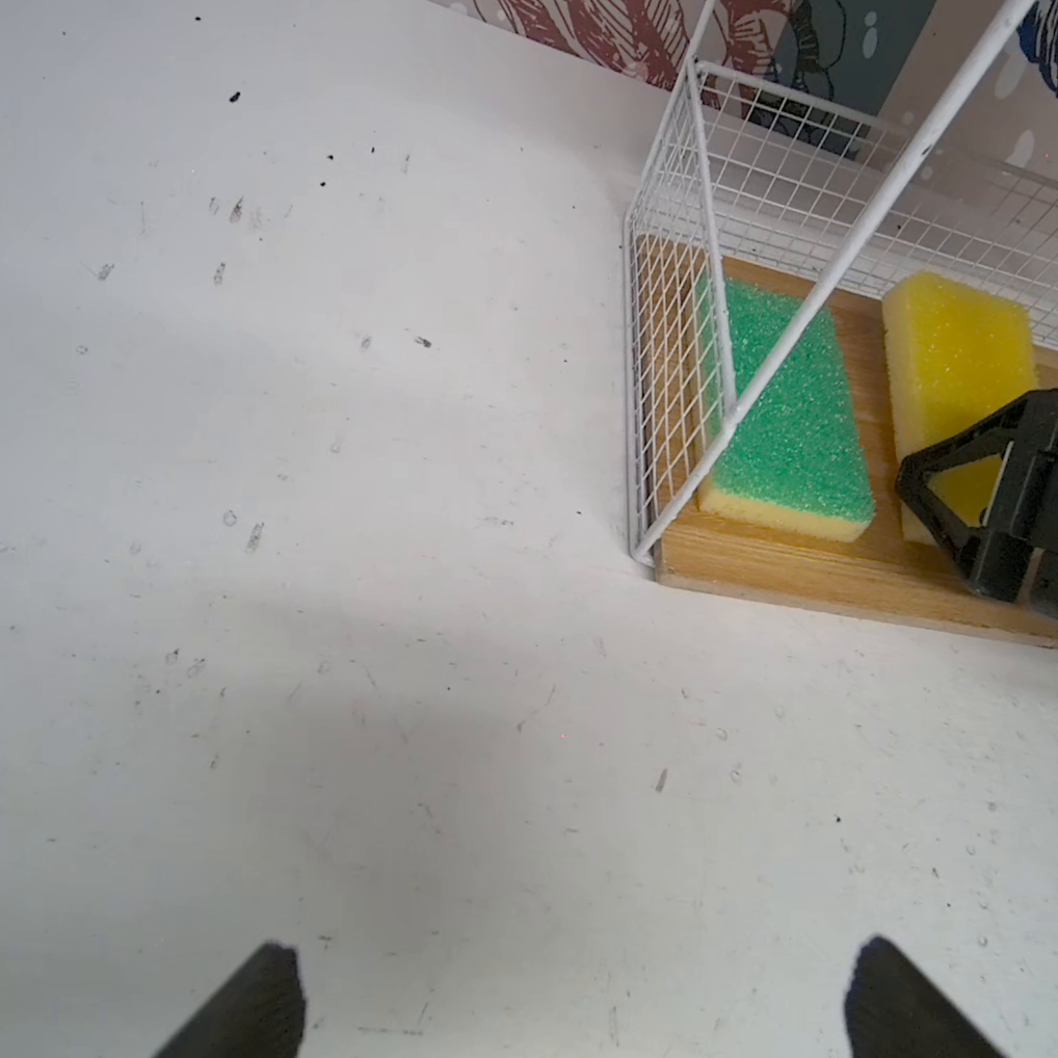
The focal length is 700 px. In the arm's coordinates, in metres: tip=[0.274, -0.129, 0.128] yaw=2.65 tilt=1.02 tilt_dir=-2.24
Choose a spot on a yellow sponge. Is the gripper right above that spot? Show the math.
Yellow sponge: at (959, 333)
Spot straight below the gripper: (439, 997)
Gap right in the image ~ 0.201 m
Gap up in the image ~ 0.238 m
Image right, in the arm's axes = (cos(yaw), sin(yaw)) = (cos(2.65), sin(2.65)) = (-0.882, 0.472)
Image up, in the arm's axes = (-sin(yaw), cos(yaw)) = (-0.472, -0.882)
Move = gap right * image right + gap up * image up = 0.201 * (-0.882, 0.472) + 0.238 * (-0.472, -0.882) = (-0.290, -0.115) m
Goal = tip + move = (0.274, -0.129) + (-0.290, -0.115) = (-0.016, -0.244) m
Length of the move = sqrt((-0.290)**2 + (-0.115)**2) = 0.312 m
Lined up (within 0.02 m)? 0.312 >= 0.02, so no
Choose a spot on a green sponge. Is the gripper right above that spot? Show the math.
Green sponge: at (786, 479)
Spot straight below the gripper: (439, 997)
Gap right in the image ~ 0.116 m
Gap up in the image ~ 0.163 m
Image right, in the arm's axes = (cos(yaw), sin(yaw)) = (cos(2.65), sin(2.65)) = (-0.882, 0.472)
Image up, in the arm's axes = (-sin(yaw), cos(yaw)) = (-0.472, -0.882)
Move = gap right * image right + gap up * image up = 0.116 * (-0.882, 0.472) + 0.163 * (-0.472, -0.882) = (-0.179, -0.089) m
Goal = tip + move = (0.274, -0.129) + (-0.179, -0.089) = (0.095, -0.218) m
Length of the move = sqrt((-0.179)**2 + (-0.089)**2) = 0.200 m
Lined up (within 0.02 m)? 0.200 >= 0.02, so no
